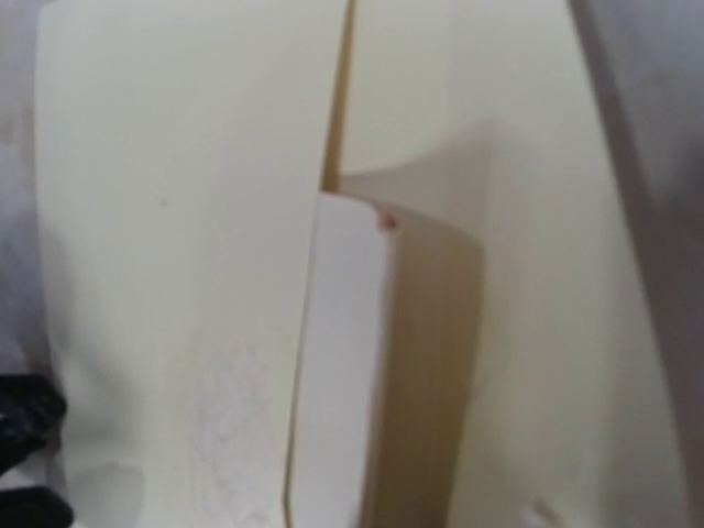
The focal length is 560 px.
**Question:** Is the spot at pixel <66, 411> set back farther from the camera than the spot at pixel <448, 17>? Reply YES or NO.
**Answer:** YES

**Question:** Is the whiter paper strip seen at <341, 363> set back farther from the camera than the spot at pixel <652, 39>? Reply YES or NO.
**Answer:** YES

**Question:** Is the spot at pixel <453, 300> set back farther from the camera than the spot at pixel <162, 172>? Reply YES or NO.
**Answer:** NO

